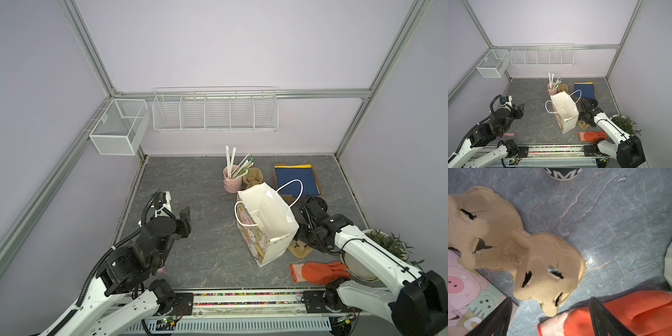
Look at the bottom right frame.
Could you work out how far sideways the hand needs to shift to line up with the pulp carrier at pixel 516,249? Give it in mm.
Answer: Left: 50mm
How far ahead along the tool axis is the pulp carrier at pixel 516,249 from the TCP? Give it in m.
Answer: ~0.065m
